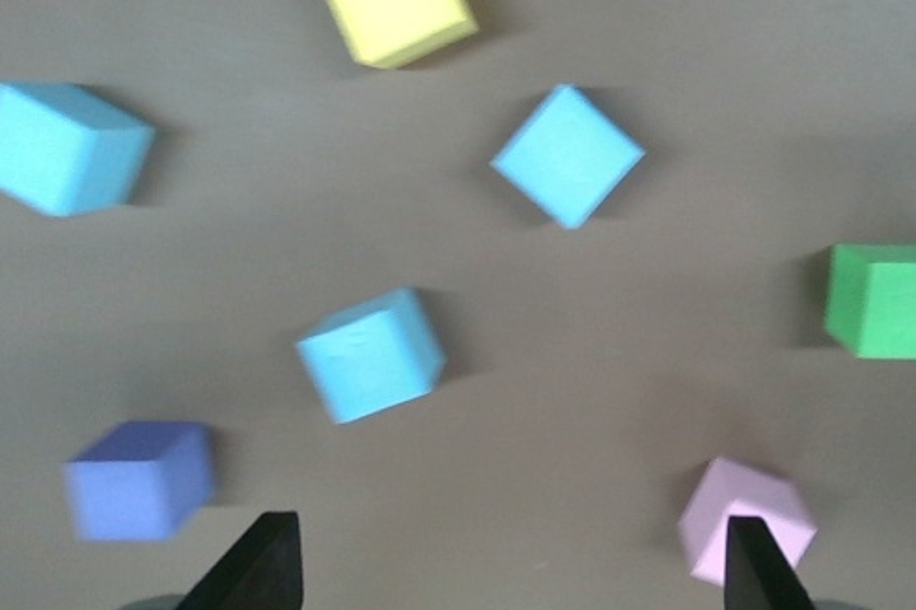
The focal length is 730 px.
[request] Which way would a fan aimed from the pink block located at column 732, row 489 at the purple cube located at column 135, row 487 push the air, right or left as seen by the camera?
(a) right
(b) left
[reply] (b) left
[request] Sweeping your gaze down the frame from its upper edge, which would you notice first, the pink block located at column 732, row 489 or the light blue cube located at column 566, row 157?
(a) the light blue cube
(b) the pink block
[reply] (a) the light blue cube
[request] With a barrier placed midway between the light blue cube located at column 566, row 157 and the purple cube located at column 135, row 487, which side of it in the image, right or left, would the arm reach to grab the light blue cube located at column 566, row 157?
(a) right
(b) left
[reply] (a) right
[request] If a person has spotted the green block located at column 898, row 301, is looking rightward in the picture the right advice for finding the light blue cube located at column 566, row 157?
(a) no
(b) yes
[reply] (a) no
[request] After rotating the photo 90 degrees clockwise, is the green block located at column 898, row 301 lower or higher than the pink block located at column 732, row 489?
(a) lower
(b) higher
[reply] (a) lower
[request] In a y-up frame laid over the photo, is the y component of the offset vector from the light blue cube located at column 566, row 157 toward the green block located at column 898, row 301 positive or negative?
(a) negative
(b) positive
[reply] (a) negative
